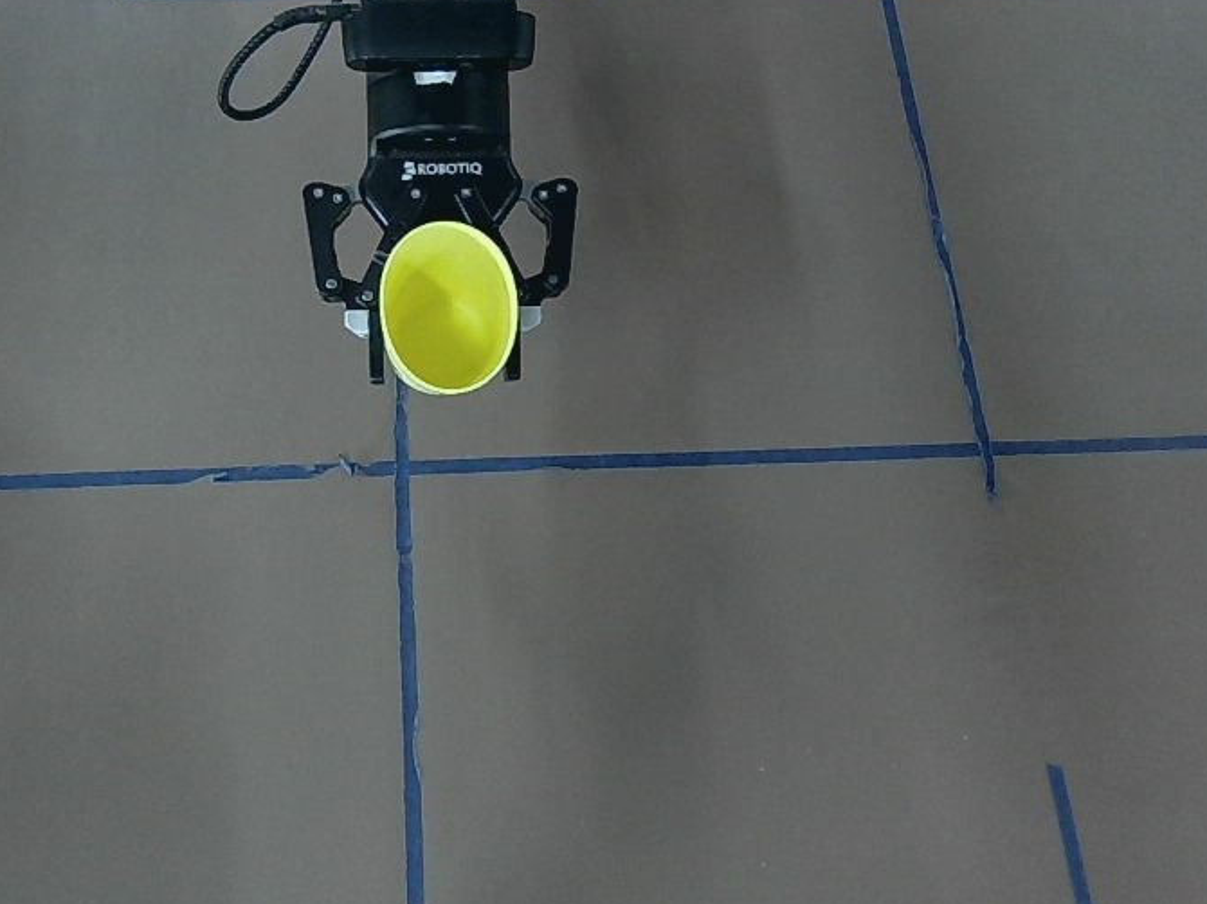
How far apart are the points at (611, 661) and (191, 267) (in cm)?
39.7
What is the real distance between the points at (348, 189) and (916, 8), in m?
0.59
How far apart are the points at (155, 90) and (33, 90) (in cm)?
9.1
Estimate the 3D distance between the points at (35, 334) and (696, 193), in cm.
48.7
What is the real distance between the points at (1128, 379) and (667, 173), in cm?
35.9
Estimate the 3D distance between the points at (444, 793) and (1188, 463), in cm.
55.3
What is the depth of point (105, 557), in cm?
80.3
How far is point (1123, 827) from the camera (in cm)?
75.6
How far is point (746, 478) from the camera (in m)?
0.84
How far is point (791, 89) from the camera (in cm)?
97.3
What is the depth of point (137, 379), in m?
0.85
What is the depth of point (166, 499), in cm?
81.7
